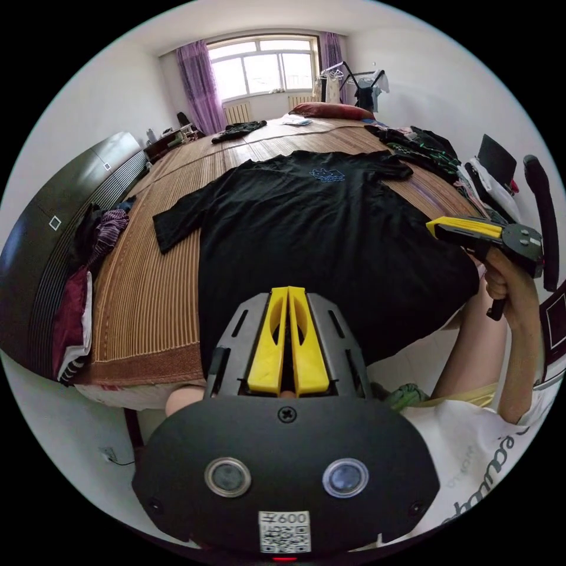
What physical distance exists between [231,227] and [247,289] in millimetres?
194

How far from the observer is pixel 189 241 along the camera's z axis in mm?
411

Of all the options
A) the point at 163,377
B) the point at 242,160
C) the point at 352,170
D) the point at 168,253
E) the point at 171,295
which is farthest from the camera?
the point at 242,160

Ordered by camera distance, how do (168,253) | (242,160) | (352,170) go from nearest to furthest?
(168,253) < (352,170) < (242,160)

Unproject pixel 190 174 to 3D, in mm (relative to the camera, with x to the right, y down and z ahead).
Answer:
(-488, -580, 650)

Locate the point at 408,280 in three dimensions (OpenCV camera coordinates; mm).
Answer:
(257, -17, 290)

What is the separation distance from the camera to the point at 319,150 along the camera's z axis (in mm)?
620

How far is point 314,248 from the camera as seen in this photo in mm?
342

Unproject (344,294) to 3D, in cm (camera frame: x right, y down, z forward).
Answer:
(10.7, 1.1, 28.9)

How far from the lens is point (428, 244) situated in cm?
32.0

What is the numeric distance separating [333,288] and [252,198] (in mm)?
359

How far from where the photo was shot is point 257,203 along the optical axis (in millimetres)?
431

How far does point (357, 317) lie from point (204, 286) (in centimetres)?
30.5

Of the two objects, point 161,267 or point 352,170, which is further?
point 352,170

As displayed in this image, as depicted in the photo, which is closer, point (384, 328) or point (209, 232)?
point (384, 328)

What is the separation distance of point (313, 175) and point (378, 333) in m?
0.536

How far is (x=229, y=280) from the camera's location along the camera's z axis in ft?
1.085

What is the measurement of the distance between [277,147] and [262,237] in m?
0.677

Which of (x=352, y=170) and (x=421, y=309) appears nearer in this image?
(x=421, y=309)

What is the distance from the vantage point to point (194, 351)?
272mm

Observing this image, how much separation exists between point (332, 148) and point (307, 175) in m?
0.371

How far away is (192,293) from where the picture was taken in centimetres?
33.0

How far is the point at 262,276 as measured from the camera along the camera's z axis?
0.327m
